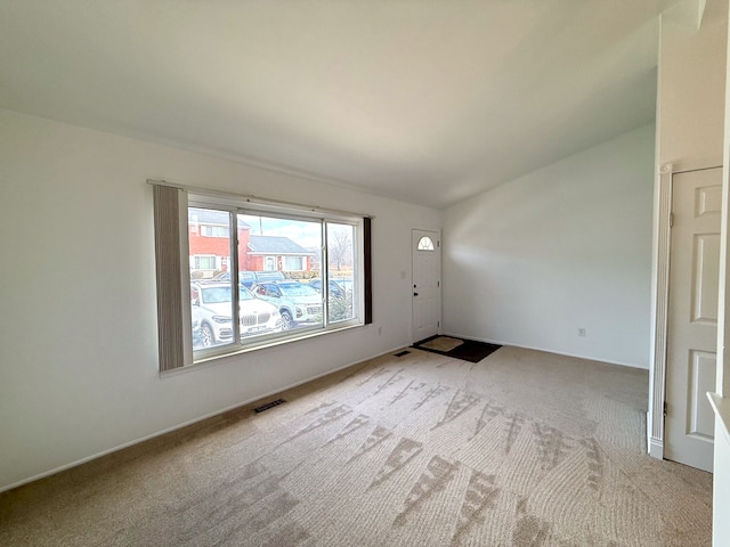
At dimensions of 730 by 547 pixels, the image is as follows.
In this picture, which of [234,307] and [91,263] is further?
[234,307]

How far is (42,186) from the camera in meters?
1.91

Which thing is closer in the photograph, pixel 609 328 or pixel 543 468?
pixel 543 468

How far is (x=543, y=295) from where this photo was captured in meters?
4.46

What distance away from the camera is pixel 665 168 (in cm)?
204

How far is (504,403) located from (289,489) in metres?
2.13

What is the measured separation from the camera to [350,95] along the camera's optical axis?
2.15 metres

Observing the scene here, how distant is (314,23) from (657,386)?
10.8 feet

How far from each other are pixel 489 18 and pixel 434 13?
1.20ft

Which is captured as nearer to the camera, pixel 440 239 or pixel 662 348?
pixel 662 348

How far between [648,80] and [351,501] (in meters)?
4.21

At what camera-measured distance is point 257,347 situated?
2.99m

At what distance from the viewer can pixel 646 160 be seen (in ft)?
11.8

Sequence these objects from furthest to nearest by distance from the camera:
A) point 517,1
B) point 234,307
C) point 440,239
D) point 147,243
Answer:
point 440,239 → point 234,307 → point 147,243 → point 517,1

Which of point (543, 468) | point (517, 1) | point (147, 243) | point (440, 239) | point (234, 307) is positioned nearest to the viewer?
point (517, 1)

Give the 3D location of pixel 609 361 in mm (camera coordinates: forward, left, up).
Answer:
(3934, -3355, -1212)

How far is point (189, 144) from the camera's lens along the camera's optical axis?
7.91 ft

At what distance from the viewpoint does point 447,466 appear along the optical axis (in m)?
1.96

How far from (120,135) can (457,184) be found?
3979 millimetres

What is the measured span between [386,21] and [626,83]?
253 centimetres

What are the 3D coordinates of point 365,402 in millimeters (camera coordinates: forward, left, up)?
(2869, -6, -1295)

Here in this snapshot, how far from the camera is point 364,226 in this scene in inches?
160

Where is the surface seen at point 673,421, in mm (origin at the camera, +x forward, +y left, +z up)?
(2041, -2196, -1051)
